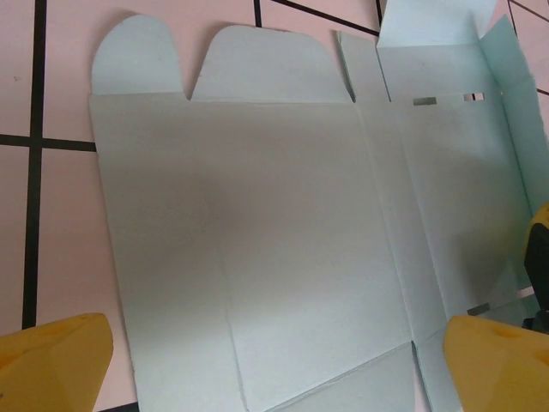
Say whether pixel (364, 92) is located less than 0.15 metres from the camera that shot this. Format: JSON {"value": false}
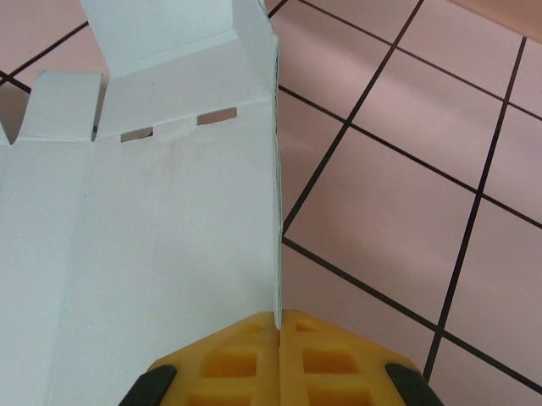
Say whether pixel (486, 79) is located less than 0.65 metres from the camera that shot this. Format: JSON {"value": true}
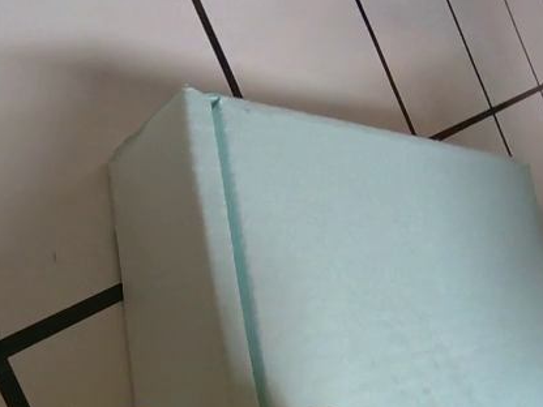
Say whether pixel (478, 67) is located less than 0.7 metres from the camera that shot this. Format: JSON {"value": true}
